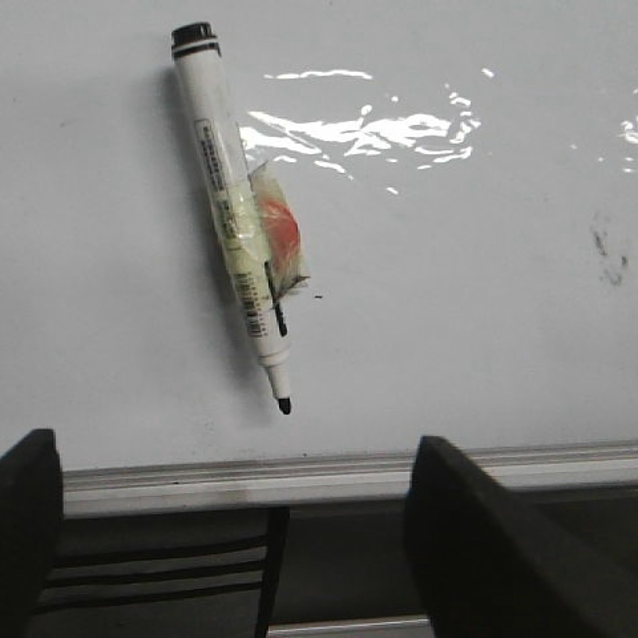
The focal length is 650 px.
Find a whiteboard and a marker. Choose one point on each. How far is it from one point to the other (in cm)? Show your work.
Whiteboard: pixel (19, 275), depth: about 24.1 cm
Marker: pixel (197, 53), depth: about 20.9 cm
Offset in the image plane: about 9.7 cm
Depth offset = 24.1 - 20.9 = 3.2 cm
Straight-line distance = sqrt(offset in the image plane^2 + depth offset^2) = sqrt(9.7^2 + 3.2^2) = 10.2 cm
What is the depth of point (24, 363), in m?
0.249
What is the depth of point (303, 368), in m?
0.261
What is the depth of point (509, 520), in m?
0.086
